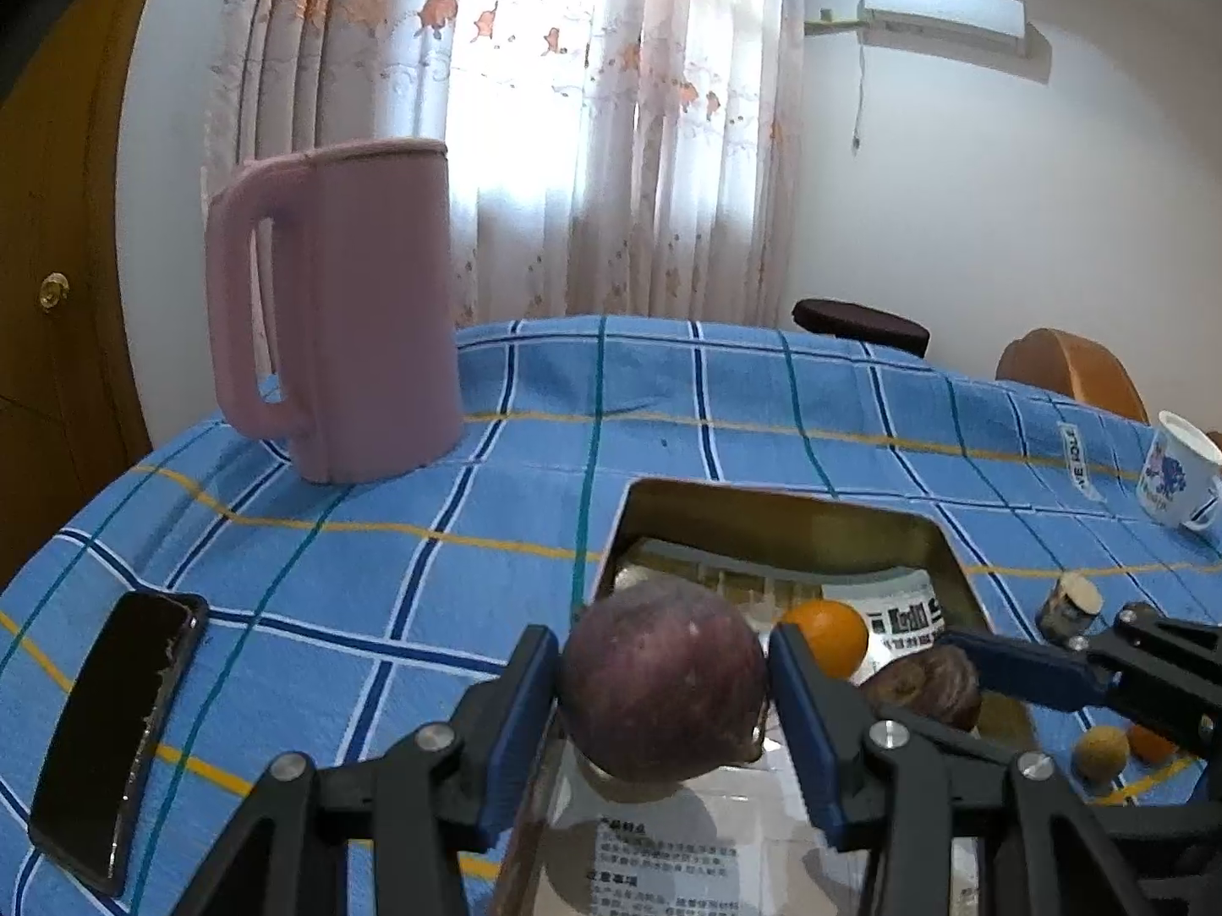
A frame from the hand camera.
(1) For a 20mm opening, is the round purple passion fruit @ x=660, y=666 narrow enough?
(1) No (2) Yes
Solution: 1
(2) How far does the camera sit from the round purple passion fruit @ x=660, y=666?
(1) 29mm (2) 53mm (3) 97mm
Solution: 3
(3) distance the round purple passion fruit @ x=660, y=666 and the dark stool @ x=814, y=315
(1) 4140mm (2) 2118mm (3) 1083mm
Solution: 2
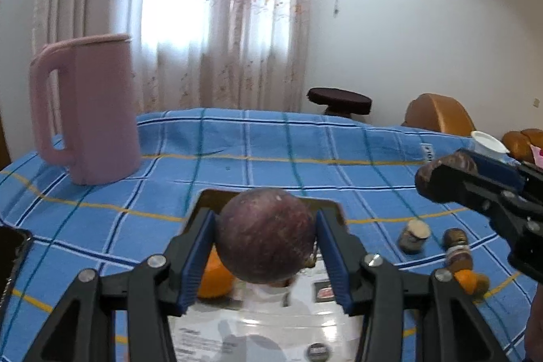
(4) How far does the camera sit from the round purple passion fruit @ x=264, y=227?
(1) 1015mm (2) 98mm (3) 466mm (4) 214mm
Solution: 2
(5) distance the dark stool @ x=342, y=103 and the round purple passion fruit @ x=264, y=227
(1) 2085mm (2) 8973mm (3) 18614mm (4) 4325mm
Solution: 1
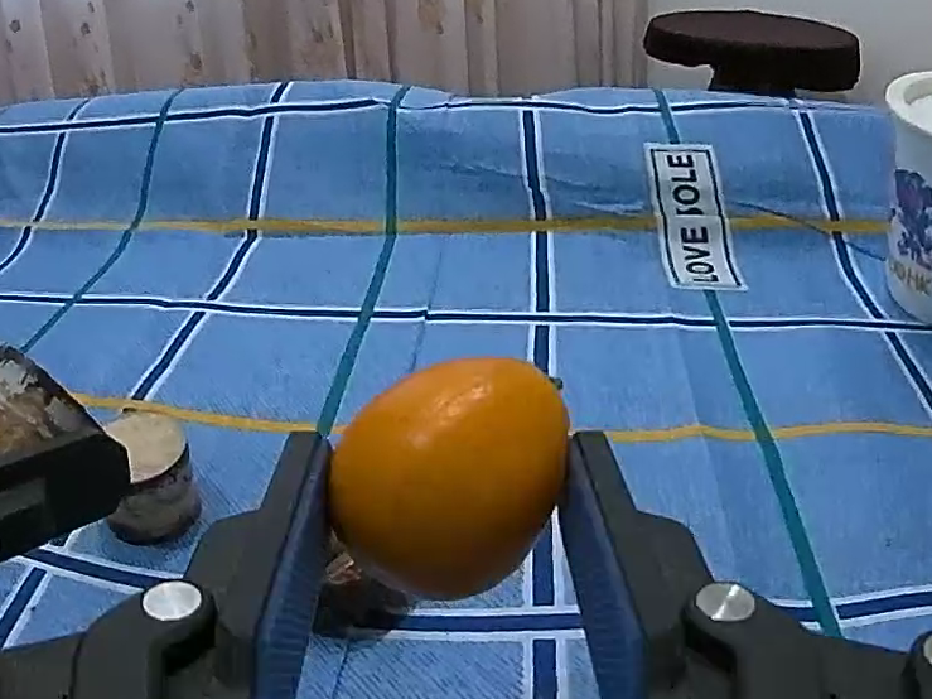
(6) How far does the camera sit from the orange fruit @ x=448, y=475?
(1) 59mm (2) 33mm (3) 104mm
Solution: 3
